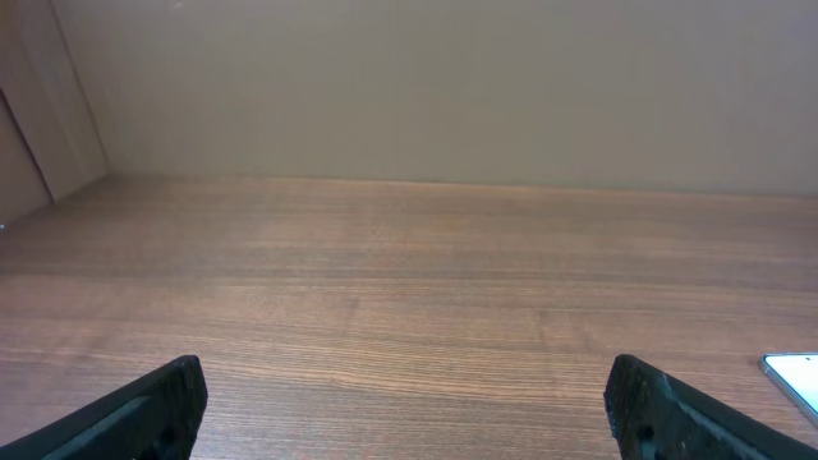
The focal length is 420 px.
Operator: How far ahead of your fingertips is the phone located at (x=790, y=368), counting only the way the gripper faces?
Robot: 15.9 cm
Operator: What lateral correction lines the TCP up with the phone located at (x=790, y=368)?
Robot: 28.3 cm right
